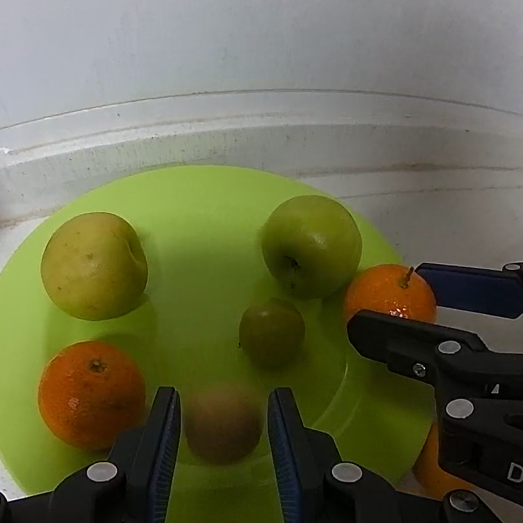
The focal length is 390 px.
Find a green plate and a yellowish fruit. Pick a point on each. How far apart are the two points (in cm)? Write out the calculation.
Green plate: pixel (197, 220), depth ≈ 22.7 cm
Yellowish fruit: pixel (94, 272), depth ≈ 15.6 cm
Offset in the image plane ≈ 5.2 cm
Depth offset = 22.7 - 15.6 = 7.1 cm
Total distance = sqrt(offset in the image plane^2 + depth offset^2) = sqrt(5.2^2 + 7.1^2) = 8.8 cm
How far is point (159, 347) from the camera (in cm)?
18.1
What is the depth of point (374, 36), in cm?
20.9
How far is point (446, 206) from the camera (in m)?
0.27
